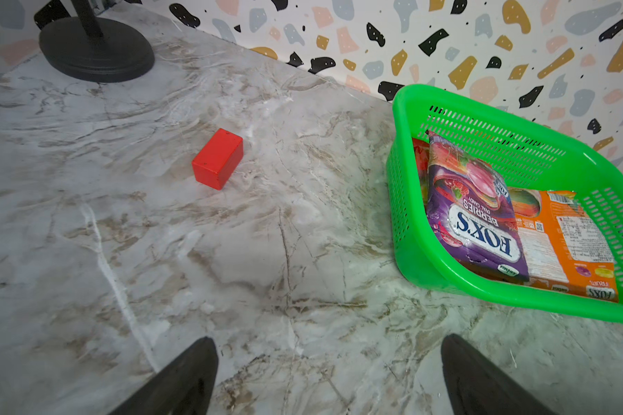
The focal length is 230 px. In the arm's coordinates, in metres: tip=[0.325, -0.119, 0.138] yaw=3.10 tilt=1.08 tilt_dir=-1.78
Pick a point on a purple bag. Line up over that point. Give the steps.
Purple bag: at (469, 205)
Spot straight below the gripper: (283, 366)
Gap right in the picture ≈ 0.169 m
Gap up in the picture ≈ 0.133 m
Picture right, in the arm's axes = (cos(yaw), sin(yaw)) = (cos(3.10), sin(3.10)) = (-0.999, 0.042)
Picture up, in the arm's axes = (-sin(yaw), cos(yaw)) = (-0.042, -0.999)
Move = gap right · picture right + gap up · picture up = 0.169 · (-0.999, 0.042) + 0.133 · (-0.042, -0.999) = (-0.174, -0.126) m
Goal = tip + move = (0.325, -0.119) + (-0.174, -0.126) = (0.151, -0.245) m
Length of the move = √((-0.174)² + (-0.126)²) = 0.215 m
Lined up to begin with (within 0.02 m)? 0.215 ≥ 0.02, so no
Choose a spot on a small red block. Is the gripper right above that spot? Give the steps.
Small red block: at (218, 159)
Spot straight below the gripper: (283, 366)
Gap right in the picture ≈ -0.089 m
Gap up in the picture ≈ 0.170 m
Picture right, in the arm's axes = (cos(yaw), sin(yaw)) = (cos(3.10), sin(3.10)) = (-0.999, 0.042)
Picture up, in the arm's axes = (-sin(yaw), cos(yaw)) = (-0.042, -0.999)
Move = gap right · picture right + gap up · picture up = -0.089 · (-0.999, 0.042) + 0.170 · (-0.042, -0.999) = (0.082, -0.174) m
Goal = tip + move = (0.325, -0.119) + (0.082, -0.174) = (0.407, -0.293) m
Length of the move = √(0.082² + (-0.174)²) = 0.192 m
Lined up (within 0.02 m)? 0.192 ≥ 0.02, so no
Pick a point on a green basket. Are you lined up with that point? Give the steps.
Green basket: at (543, 160)
Spot straight below the gripper: (283, 366)
Gap right in the picture ≈ 0.365 m
Gap up in the picture ≈ 0.257 m
Picture right, in the arm's axes = (cos(yaw), sin(yaw)) = (cos(3.10), sin(3.10)) = (-0.999, 0.042)
Picture up, in the arm's axes = (-sin(yaw), cos(yaw)) = (-0.042, -0.999)
Move = gap right · picture right + gap up · picture up = 0.365 · (-0.999, 0.042) + 0.257 · (-0.042, -0.999) = (-0.375, -0.241) m
Goal = tip + move = (0.325, -0.119) + (-0.375, -0.241) = (-0.050, -0.360) m
Length of the move = √((-0.375)² + (-0.241)²) = 0.446 m
Lined up (within 0.02 m)? 0.446 ≥ 0.02, so no
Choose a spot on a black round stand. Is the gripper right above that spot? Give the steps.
Black round stand: at (95, 49)
Spot straight below the gripper: (283, 366)
Gap right in the picture ≈ -0.260 m
Gap up in the picture ≈ 0.304 m
Picture right, in the arm's axes = (cos(yaw), sin(yaw)) = (cos(3.10), sin(3.10)) = (-0.999, 0.042)
Picture up, in the arm's axes = (-sin(yaw), cos(yaw)) = (-0.042, -0.999)
Move = gap right · picture right + gap up · picture up = -0.260 · (-0.999, 0.042) + 0.304 · (-0.042, -0.999) = (0.247, -0.315) m
Goal = tip + move = (0.325, -0.119) + (0.247, -0.315) = (0.572, -0.434) m
Length of the move = √(0.247² + (-0.315)²) = 0.400 m
Lined up (within 0.02 m)? 0.400 ≥ 0.02, so no
